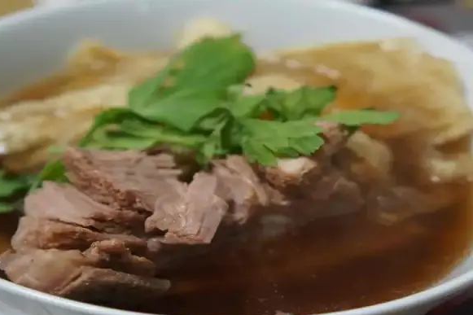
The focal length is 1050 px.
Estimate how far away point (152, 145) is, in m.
0.279
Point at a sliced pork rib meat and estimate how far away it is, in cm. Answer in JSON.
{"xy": [158, 218], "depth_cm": 25.3}
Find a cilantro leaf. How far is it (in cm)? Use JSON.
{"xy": [194, 82], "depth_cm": 30.5}
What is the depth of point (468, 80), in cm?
33.7
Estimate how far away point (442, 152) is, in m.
0.328
